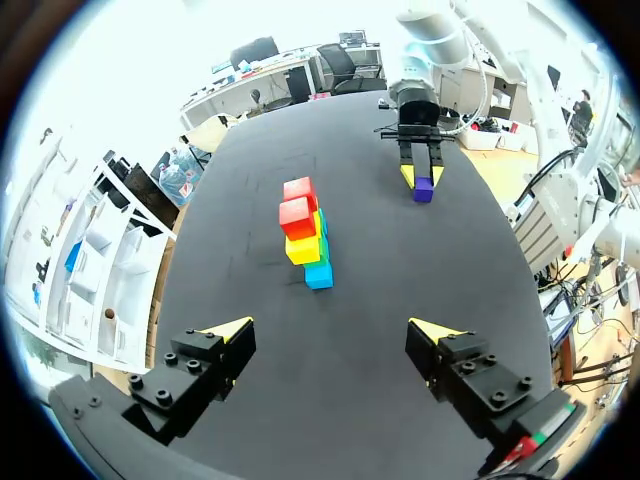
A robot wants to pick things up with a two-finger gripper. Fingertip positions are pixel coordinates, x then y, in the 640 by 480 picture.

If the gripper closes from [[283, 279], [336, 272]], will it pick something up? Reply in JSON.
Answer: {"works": false, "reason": "misses"}

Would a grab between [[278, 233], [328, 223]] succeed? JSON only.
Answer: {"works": true}

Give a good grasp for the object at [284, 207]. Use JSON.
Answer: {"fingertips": [[274, 223], [331, 213]]}

